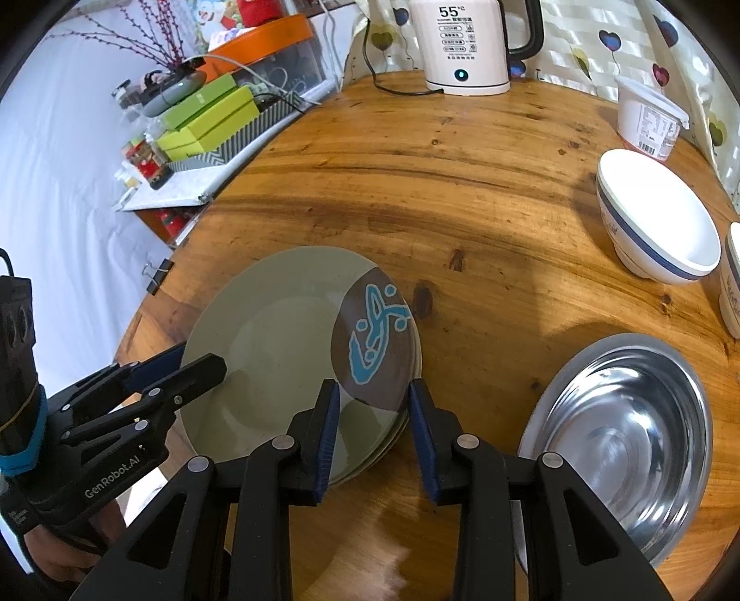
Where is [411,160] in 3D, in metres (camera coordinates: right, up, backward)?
(0.042, 0.155, -0.255)

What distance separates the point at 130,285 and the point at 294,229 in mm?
1044

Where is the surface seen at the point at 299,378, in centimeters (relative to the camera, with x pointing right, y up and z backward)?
(-3.8, -3.5, -14.8)

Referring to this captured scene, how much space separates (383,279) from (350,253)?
0.03 meters

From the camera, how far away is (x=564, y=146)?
219 millimetres

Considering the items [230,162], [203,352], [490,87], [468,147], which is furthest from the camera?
[230,162]

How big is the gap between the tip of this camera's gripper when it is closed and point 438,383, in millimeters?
43

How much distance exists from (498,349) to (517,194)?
13.9 centimetres

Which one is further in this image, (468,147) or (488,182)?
(468,147)

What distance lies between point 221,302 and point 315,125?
0.34m

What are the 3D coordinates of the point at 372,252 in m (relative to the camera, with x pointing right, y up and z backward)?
(0.002, 0.046, -0.208)

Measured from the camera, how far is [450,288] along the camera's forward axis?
0.18 metres

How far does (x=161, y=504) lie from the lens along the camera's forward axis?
45 mm

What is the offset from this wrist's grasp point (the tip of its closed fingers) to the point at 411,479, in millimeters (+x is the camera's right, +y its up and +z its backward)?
(21, -51, -1)

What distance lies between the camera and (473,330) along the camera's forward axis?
16.0cm

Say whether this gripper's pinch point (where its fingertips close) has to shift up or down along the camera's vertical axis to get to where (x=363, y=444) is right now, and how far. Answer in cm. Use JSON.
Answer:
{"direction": "down", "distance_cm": 2.0}

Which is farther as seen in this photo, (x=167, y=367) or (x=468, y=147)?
(x=468, y=147)

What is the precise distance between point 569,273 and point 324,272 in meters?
0.16

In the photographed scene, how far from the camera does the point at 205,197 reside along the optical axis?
1.273 ft

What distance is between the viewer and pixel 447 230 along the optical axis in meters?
0.20

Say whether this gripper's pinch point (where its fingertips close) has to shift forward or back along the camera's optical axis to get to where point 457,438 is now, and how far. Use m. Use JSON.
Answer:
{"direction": "back", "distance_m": 0.053}

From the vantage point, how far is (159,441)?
0.292 ft

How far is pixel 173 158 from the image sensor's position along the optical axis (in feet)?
1.60

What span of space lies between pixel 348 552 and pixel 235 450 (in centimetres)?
8.6

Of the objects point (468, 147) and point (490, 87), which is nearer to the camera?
point (468, 147)

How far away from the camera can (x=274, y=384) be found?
5.96 inches

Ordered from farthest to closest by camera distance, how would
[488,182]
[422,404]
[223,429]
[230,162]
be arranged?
1. [230,162]
2. [488,182]
3. [223,429]
4. [422,404]
